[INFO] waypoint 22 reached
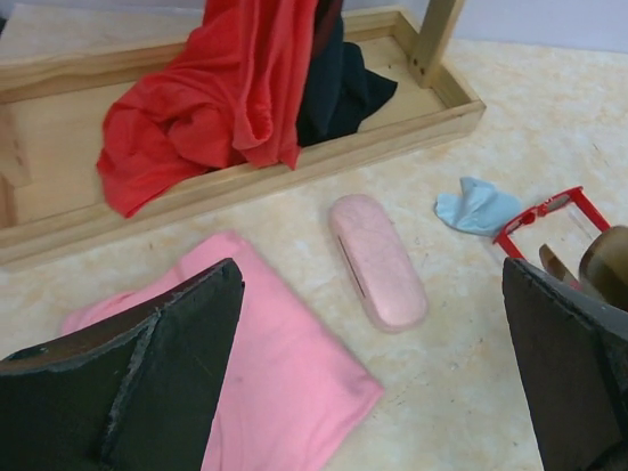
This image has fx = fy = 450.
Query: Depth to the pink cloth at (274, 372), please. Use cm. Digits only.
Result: 39.3
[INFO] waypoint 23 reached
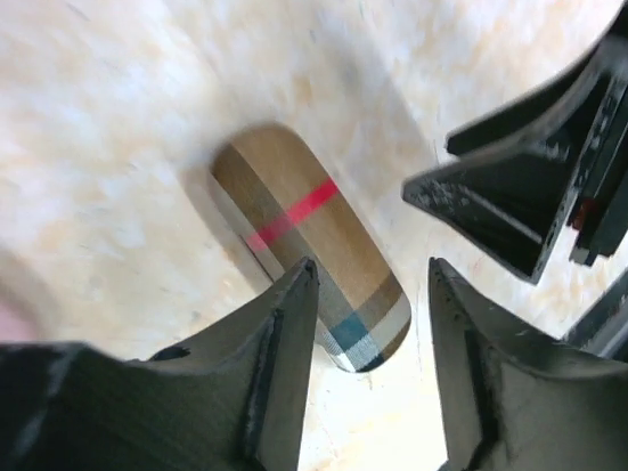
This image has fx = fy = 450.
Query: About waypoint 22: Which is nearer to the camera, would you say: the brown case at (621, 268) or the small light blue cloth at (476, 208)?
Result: brown case
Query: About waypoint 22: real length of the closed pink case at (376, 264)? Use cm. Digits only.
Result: 15.7
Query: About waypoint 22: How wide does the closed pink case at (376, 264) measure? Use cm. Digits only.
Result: 6.5
